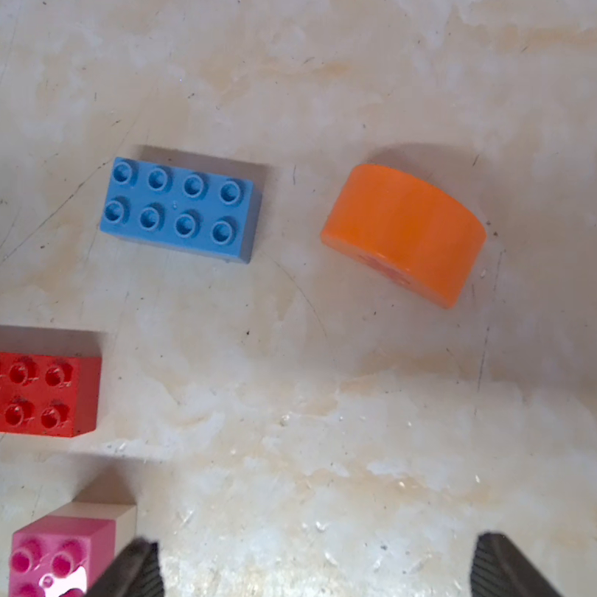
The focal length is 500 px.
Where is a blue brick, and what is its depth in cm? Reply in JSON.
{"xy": [185, 210], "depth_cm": 21.5}
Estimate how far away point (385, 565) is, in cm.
21.2
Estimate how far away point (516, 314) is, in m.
0.217
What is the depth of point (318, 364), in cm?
22.3
